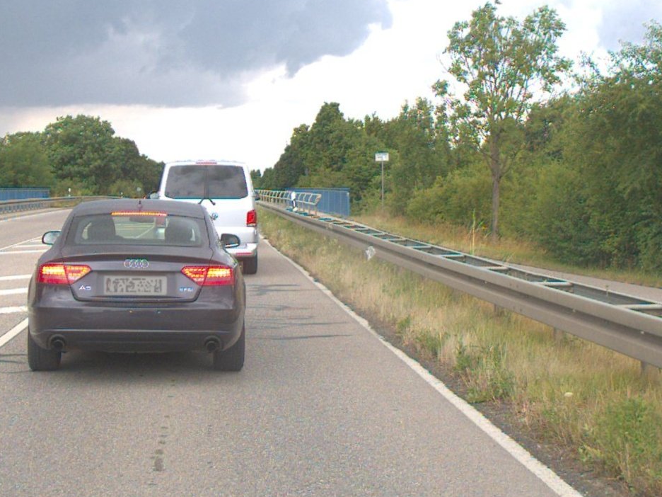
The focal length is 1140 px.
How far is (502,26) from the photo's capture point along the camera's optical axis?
103 ft

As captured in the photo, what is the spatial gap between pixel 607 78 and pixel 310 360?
14289 mm

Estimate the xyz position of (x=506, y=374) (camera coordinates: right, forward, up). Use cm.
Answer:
(127, 851, -87)

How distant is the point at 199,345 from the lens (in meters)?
8.80

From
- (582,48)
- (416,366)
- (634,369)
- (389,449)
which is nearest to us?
(389,449)

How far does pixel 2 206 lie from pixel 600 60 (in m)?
38.9

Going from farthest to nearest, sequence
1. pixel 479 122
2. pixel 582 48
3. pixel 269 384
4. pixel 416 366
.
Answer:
pixel 479 122 → pixel 582 48 → pixel 416 366 → pixel 269 384

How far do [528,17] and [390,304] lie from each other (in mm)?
18549

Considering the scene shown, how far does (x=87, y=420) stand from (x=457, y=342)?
377cm

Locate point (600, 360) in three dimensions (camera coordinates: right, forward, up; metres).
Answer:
(2.03, 8.93, -0.81)

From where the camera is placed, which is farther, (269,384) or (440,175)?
(440,175)

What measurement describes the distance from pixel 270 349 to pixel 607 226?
13.7 m

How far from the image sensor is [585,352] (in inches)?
369

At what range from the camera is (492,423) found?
25.6 feet

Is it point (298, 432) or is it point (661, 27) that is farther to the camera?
point (661, 27)

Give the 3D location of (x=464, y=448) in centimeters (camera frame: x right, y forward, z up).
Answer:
(80, 709, -115)

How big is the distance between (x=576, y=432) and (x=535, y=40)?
2439cm

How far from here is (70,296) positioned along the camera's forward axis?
8.69m

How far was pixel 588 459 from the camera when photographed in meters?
6.50

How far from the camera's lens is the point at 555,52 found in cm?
3188

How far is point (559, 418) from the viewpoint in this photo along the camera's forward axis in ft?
23.6

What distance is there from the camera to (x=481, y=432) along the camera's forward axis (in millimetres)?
7442

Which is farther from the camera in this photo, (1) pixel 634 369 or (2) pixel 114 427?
(1) pixel 634 369
